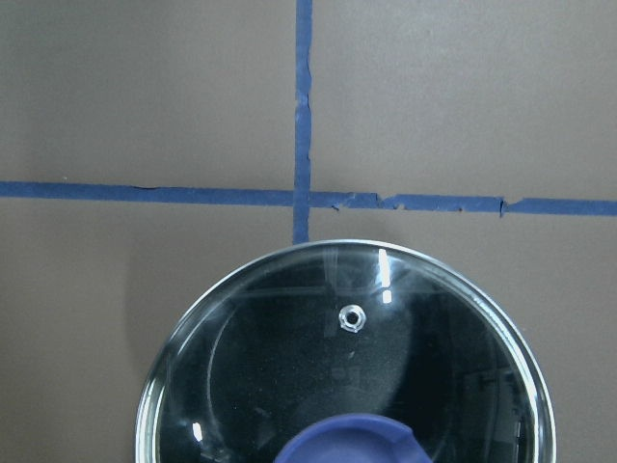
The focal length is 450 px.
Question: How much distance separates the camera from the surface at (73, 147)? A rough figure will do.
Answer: 0.28 m

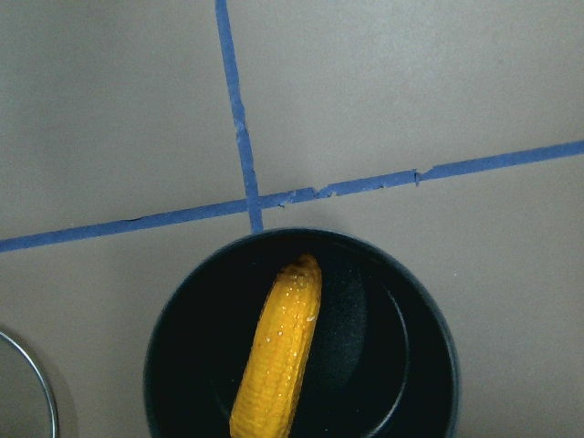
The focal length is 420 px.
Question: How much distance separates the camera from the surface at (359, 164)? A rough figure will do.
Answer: 0.33 m

